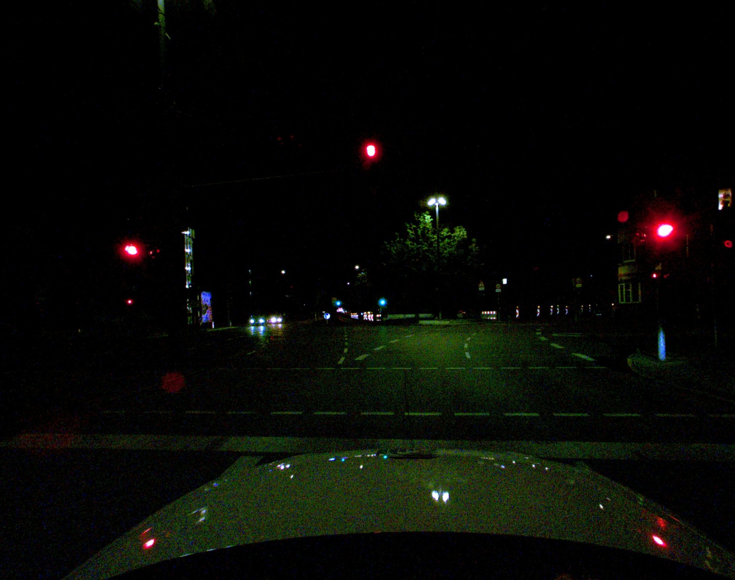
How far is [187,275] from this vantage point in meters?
72.4

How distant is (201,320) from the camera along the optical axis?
3904 cm

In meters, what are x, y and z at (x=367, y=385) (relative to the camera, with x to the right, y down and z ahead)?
(0.01, 1.91, 7.43)

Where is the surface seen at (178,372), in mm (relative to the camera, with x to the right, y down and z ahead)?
(-4846, 2119, 10023)

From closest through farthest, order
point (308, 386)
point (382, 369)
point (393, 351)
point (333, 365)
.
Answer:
point (308, 386) → point (382, 369) → point (333, 365) → point (393, 351)

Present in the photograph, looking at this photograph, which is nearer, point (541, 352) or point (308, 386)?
point (308, 386)

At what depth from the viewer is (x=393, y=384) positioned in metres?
7.46

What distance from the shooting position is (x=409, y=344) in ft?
52.2

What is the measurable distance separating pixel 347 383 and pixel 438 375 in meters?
2.13

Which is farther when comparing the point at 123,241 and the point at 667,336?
the point at 123,241

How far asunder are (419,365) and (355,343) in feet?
25.5

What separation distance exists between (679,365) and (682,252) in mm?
2717

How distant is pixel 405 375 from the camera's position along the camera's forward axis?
8469 mm

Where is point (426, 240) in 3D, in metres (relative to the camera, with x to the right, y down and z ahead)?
(6.87, -5.65, 42.17)

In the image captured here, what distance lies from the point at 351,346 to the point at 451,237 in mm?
31000

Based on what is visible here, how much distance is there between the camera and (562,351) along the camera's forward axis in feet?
37.6

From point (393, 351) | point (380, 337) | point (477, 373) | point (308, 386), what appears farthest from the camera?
point (380, 337)

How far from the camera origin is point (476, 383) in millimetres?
7193

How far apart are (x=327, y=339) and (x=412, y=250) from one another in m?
22.5

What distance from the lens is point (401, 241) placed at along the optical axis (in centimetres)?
4223

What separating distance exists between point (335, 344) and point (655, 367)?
12497 mm

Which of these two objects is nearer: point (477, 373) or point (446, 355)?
point (477, 373)

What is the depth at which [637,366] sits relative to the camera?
8.33m
